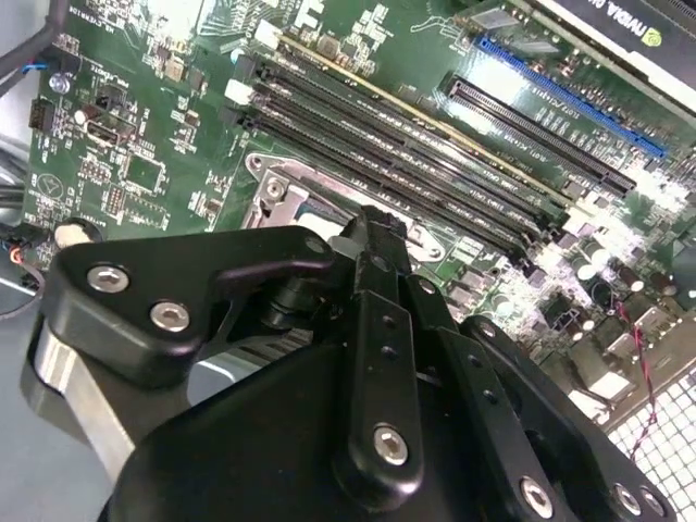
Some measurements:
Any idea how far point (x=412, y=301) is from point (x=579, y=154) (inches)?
I get 4.3 in.
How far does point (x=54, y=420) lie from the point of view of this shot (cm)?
I'd say 7.7 cm.
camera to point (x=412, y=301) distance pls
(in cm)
Roughly 11.5 cm.
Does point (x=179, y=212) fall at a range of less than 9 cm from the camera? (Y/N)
N
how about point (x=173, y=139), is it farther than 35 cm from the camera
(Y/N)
N
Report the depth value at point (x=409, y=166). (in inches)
It's 7.4 in away.
